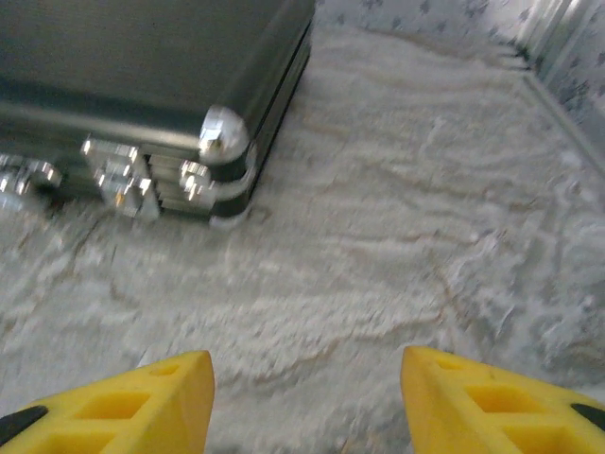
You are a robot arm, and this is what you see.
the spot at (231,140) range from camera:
149 mm.
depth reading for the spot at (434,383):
72 mm.
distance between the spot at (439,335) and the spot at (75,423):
151 mm.
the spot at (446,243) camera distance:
207 mm.
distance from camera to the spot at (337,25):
386 mm.
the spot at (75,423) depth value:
61 mm.
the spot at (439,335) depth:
171 mm.
